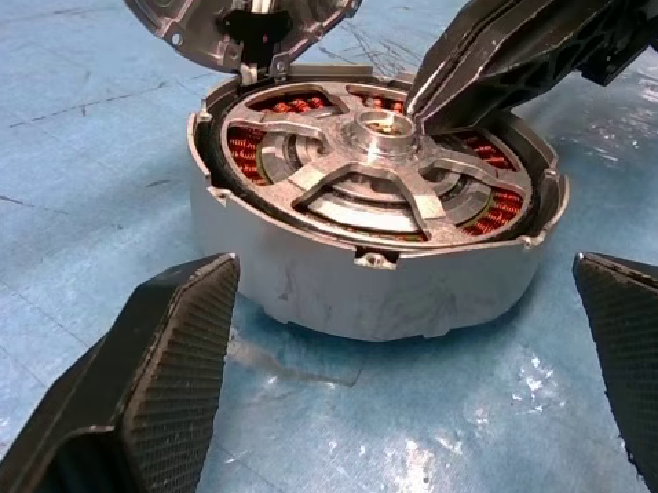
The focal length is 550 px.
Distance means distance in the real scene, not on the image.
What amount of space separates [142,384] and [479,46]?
11.8 centimetres

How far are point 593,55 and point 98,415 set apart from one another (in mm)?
164

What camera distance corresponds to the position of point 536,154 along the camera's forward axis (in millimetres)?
139

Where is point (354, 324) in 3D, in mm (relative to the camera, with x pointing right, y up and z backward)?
(5, -16, -112)

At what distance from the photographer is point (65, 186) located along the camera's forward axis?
16.0cm

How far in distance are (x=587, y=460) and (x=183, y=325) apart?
0.083 meters

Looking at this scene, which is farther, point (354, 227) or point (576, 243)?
point (576, 243)

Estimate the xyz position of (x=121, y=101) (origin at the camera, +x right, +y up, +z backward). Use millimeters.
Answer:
(-76, 53, -200)

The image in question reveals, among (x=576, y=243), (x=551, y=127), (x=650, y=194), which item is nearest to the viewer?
(x=576, y=243)

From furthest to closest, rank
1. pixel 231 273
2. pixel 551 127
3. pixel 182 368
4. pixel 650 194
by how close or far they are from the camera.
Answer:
pixel 551 127
pixel 650 194
pixel 231 273
pixel 182 368

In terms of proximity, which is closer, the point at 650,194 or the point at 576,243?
the point at 576,243

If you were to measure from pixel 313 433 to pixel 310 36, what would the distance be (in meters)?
0.110

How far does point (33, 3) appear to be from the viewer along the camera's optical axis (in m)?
0.261

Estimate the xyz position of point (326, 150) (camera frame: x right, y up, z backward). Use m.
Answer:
(-0.001, 0.023, -0.131)

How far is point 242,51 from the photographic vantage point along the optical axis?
144 mm

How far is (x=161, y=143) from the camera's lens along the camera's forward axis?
18.1 cm

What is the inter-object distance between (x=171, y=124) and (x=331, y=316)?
0.367ft

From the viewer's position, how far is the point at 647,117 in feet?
0.726

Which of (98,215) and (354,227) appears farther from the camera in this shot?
(98,215)

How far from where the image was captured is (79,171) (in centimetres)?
16.6

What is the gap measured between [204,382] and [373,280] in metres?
0.036

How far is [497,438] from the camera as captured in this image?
10.8cm

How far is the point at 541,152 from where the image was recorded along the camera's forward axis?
5.41 inches
